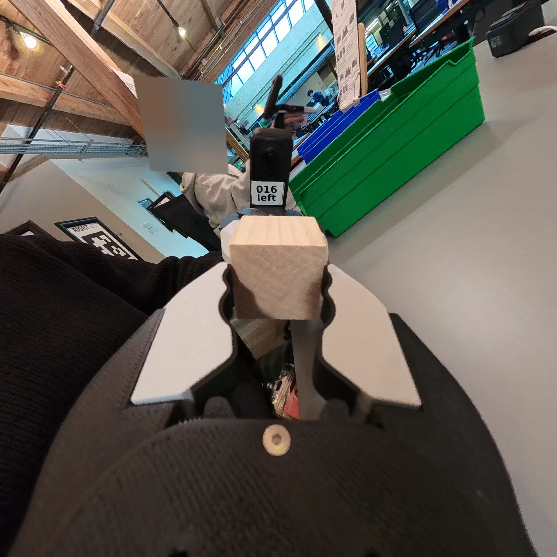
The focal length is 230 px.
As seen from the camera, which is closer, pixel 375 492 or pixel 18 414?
pixel 375 492

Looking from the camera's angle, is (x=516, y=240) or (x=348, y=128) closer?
(x=516, y=240)

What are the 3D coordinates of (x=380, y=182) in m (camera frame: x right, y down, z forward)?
(0.158, -0.148, 0.363)

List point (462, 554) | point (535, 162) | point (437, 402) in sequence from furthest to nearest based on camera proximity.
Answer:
1. point (535, 162)
2. point (437, 402)
3. point (462, 554)

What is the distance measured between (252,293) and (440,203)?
0.888 feet

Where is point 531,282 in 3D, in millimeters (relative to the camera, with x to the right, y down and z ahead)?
(168, 3, 156)

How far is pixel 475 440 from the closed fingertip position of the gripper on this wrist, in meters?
0.112

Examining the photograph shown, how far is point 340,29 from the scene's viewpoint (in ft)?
3.312

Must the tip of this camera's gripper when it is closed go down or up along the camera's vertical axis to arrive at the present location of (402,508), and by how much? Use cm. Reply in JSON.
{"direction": "down", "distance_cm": 4.8}

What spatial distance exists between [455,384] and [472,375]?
106mm

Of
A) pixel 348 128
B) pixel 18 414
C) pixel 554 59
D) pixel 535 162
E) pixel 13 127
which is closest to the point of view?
pixel 18 414

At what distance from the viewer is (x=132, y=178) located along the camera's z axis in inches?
180.85

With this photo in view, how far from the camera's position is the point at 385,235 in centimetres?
31.1

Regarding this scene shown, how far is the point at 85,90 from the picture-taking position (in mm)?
3509

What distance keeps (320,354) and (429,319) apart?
0.509 ft

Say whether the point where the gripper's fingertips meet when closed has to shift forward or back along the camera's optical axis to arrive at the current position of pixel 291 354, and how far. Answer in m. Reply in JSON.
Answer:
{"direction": "forward", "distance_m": 0.234}

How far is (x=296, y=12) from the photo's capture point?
481.9 centimetres

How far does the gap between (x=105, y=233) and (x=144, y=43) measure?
4.383m

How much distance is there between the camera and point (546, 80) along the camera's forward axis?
0.306 meters

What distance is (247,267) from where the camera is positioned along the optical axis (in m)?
0.128

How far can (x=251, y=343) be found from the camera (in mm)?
1805

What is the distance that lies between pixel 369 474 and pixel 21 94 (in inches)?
173.91

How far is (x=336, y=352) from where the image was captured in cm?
7.6

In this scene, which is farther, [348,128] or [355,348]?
[348,128]

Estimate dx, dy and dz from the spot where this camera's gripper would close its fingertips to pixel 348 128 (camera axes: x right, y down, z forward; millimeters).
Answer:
(148, -310, 348)

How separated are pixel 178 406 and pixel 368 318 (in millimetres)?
70

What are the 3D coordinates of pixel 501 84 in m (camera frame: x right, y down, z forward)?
(0.364, -0.317, 0.382)
